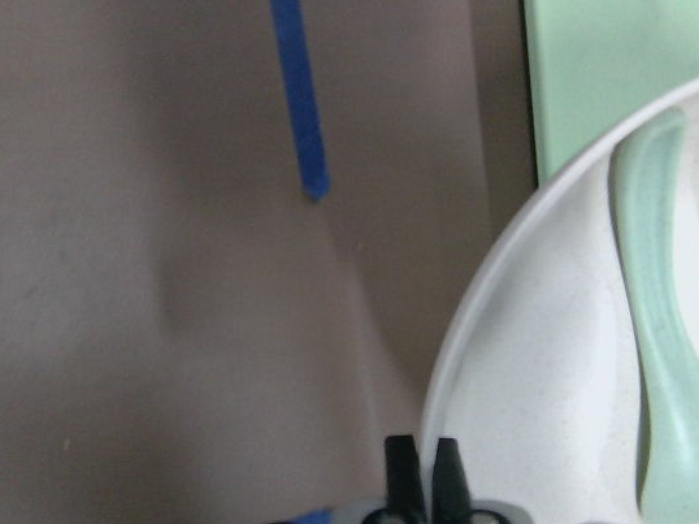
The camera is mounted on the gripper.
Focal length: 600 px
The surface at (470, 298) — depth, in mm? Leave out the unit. 150
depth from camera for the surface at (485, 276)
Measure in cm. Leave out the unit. 14.9
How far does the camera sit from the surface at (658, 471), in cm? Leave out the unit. 18.5
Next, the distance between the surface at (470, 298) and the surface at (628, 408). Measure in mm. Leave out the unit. 69
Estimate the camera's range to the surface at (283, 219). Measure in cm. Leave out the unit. 21.6
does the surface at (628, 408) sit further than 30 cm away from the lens no
